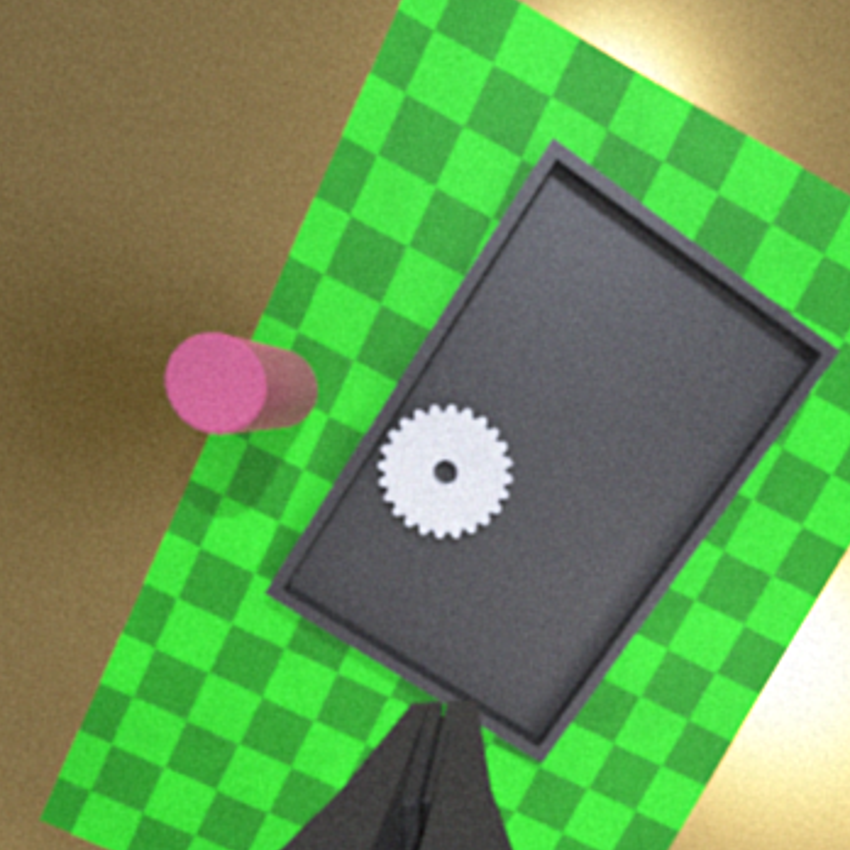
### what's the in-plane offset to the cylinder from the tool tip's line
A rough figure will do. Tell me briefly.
You'd go 8 cm left and 6 cm up.

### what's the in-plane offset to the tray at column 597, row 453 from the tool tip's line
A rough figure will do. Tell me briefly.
You'd go 5 cm right and 4 cm up.

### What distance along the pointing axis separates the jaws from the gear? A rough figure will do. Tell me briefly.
17 cm in the pointing direction.

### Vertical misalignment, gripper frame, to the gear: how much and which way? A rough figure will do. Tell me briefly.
Offset is 2 cm up.

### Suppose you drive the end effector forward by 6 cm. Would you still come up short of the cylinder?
yes

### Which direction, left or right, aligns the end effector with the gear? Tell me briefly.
Left, judging by the image.

